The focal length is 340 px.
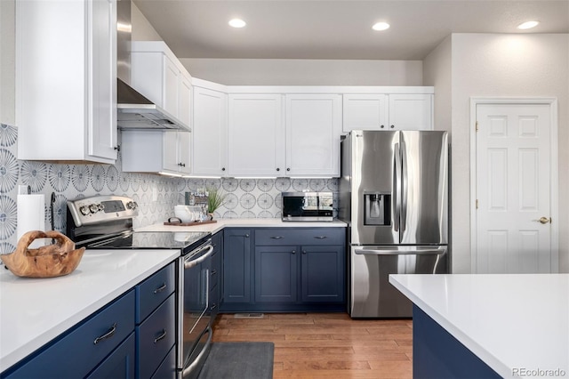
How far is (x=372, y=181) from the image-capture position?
3227 mm

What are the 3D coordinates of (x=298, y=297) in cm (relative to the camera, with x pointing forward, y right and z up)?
(334, 14, -107)

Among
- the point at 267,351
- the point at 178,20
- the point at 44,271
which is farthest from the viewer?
the point at 178,20

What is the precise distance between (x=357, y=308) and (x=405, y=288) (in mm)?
2204

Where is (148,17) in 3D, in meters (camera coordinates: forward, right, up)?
(2.96, -1.19, 1.51)

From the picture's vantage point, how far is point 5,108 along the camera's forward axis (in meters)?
1.49

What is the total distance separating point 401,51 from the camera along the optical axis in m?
3.71

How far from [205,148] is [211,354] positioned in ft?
6.36

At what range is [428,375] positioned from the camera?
117cm

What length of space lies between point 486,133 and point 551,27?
1135mm

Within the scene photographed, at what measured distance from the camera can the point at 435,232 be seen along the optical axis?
127 inches

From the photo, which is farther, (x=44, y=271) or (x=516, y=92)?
(x=516, y=92)

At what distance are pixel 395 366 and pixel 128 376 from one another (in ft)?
5.91

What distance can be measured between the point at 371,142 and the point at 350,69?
1229 millimetres

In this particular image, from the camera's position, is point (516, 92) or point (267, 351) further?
point (516, 92)

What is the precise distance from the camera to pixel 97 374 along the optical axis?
1040 mm

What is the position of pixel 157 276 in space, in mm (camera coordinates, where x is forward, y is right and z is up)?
(1560, -586, -401)

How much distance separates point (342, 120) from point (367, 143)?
1.84ft

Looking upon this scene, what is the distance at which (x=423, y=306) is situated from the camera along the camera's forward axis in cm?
102

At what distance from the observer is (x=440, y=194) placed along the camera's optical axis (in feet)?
10.6

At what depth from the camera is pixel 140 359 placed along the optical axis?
1.39 meters

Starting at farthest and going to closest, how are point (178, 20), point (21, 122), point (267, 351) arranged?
point (178, 20)
point (267, 351)
point (21, 122)

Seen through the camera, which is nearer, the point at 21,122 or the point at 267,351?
the point at 21,122
